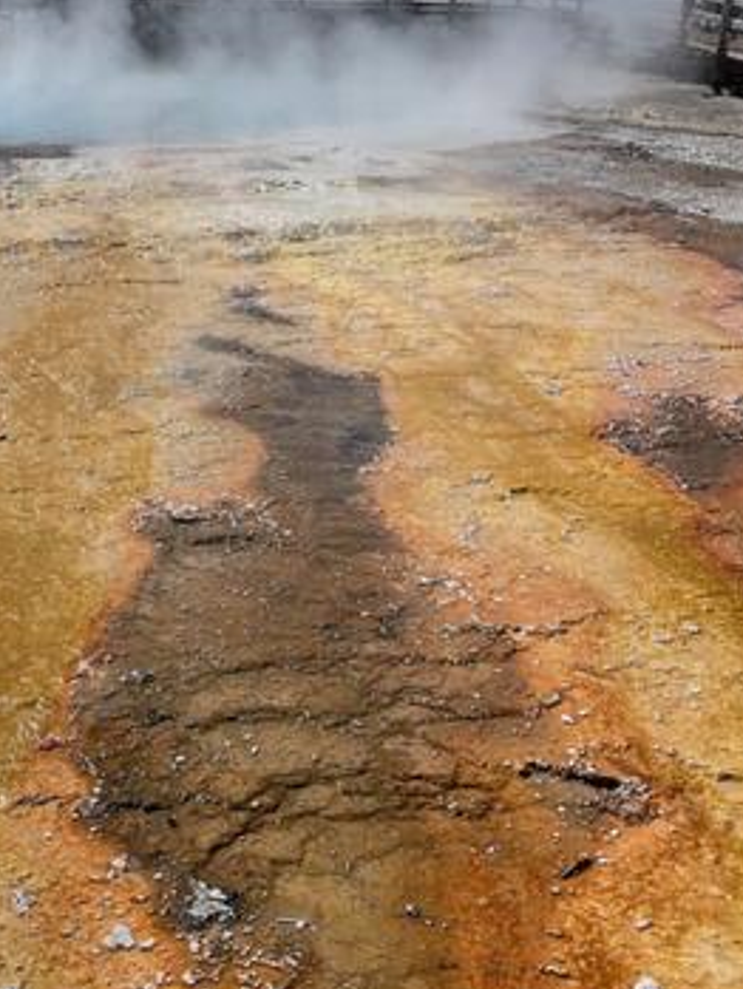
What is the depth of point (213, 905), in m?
3.289
